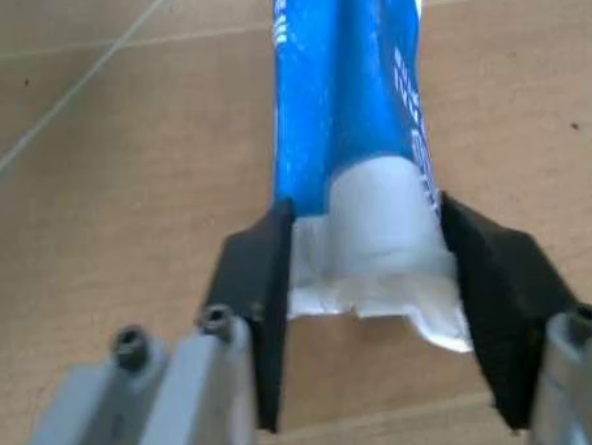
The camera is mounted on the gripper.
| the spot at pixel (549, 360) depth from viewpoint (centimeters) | 8.2 |
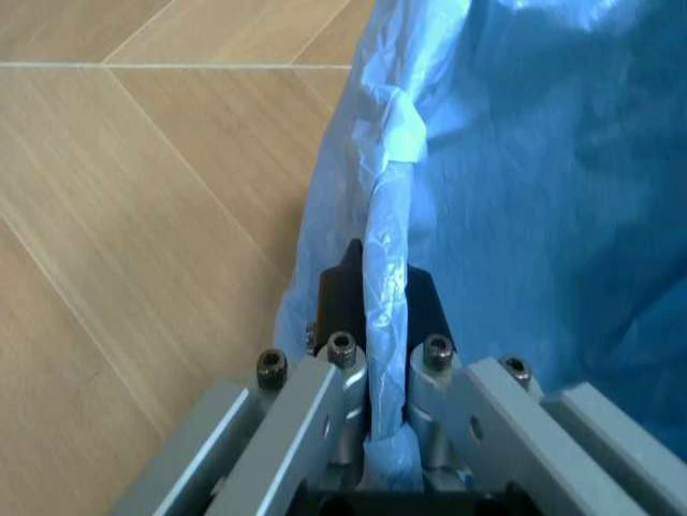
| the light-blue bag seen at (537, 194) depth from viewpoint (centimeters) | 19.1 |
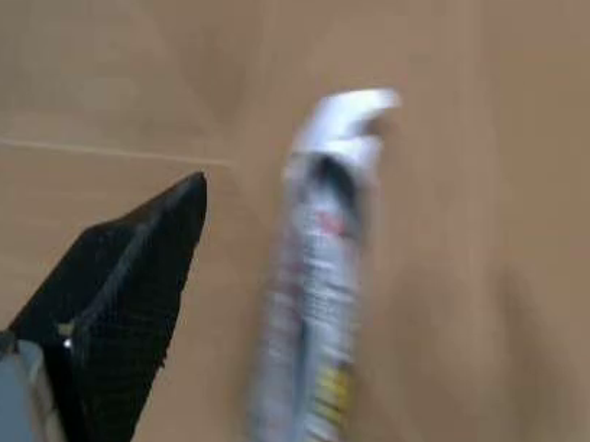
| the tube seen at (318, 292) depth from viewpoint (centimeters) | 20.3 |
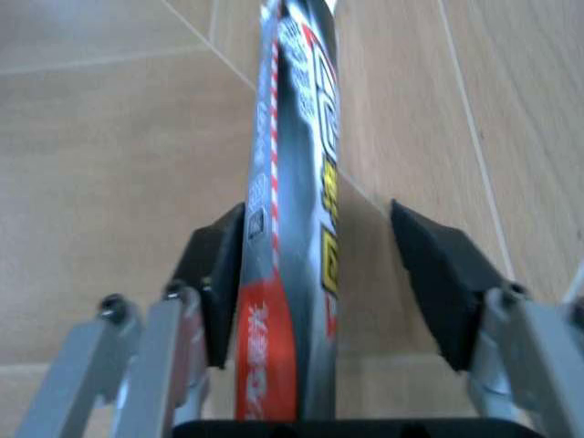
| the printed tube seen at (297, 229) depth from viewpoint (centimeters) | 9.8 |
